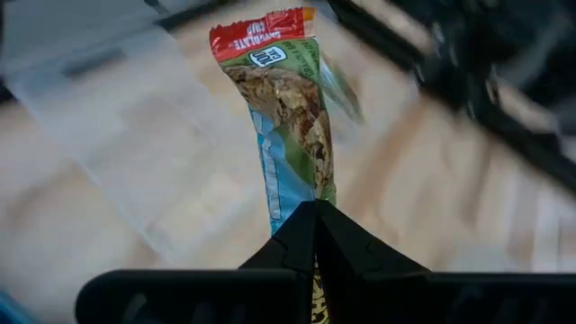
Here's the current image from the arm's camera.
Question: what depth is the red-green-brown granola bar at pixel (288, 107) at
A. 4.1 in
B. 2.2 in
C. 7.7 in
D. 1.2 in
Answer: A

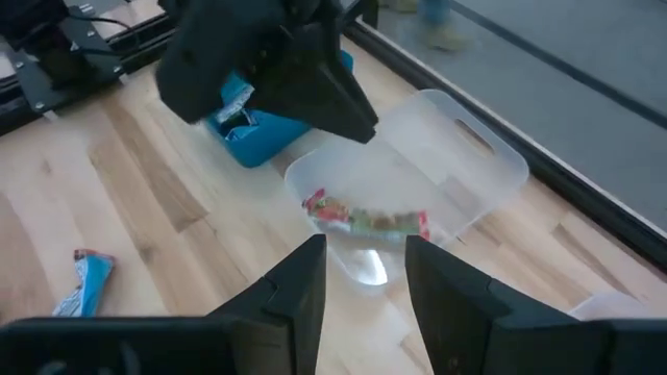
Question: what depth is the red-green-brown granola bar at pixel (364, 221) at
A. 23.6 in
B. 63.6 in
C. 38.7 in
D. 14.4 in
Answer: D

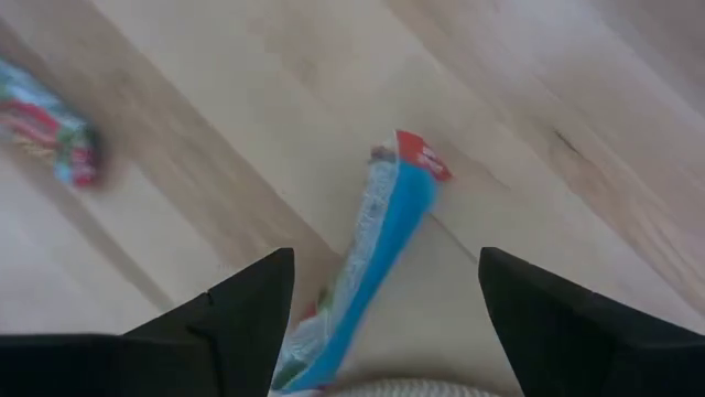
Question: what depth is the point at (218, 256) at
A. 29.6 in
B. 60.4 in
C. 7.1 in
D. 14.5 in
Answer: C

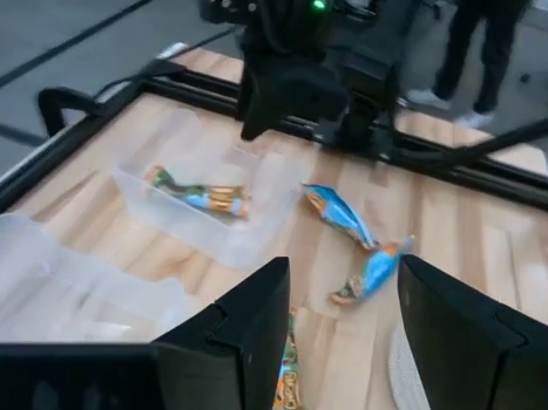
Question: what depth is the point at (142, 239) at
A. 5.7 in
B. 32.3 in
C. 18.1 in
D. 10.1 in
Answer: C

